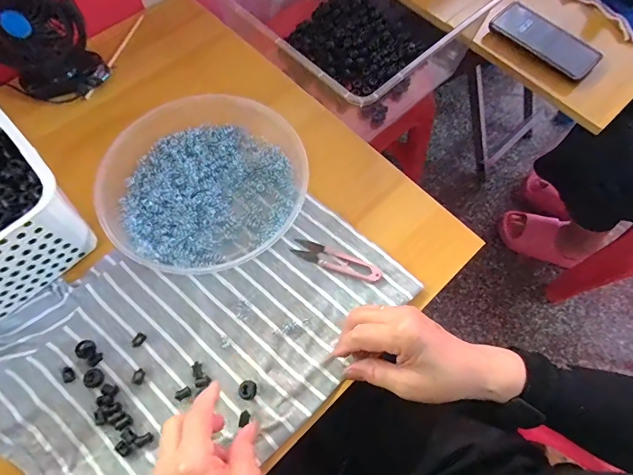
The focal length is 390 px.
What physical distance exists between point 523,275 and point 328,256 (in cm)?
77.2

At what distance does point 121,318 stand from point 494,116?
1.27 metres

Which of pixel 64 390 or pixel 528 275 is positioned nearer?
pixel 64 390

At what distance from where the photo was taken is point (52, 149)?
49.9 centimetres

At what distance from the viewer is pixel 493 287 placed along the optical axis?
98.7cm

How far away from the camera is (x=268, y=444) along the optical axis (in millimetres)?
361

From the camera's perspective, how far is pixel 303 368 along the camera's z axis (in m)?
0.39

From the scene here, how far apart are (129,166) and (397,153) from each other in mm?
746

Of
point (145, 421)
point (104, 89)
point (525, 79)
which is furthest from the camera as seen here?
point (525, 79)

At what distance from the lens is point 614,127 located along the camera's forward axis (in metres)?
0.59

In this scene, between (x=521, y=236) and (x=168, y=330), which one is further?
(x=521, y=236)

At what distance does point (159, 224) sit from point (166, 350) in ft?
0.45

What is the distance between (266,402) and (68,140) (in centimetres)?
41.5

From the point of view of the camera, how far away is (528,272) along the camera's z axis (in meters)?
1.00

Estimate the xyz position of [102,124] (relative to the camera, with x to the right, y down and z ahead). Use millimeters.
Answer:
(-285, -152, 528)

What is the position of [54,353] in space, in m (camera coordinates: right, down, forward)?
(-0.261, 0.116, 0.394)

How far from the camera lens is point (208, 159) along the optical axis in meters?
0.47

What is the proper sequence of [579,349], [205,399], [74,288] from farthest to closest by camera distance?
[579,349] > [74,288] > [205,399]

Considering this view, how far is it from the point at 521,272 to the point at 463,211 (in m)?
0.22

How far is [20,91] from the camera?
1.715 feet

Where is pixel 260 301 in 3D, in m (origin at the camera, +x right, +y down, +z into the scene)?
(-0.060, 0.069, 0.418)

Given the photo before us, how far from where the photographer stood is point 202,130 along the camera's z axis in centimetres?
49.3

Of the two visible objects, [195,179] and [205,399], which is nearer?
[205,399]
